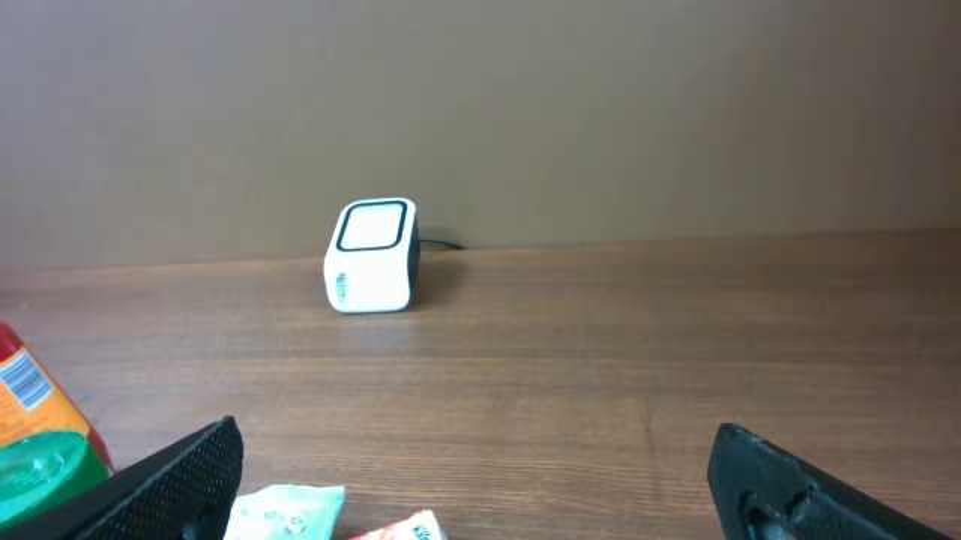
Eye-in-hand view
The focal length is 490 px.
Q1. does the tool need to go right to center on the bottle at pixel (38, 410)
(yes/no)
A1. No.

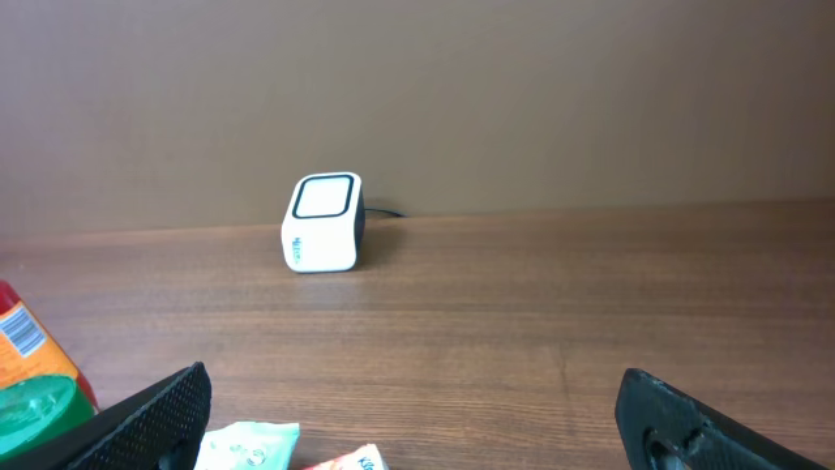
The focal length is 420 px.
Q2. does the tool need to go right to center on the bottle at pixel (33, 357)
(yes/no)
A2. No.

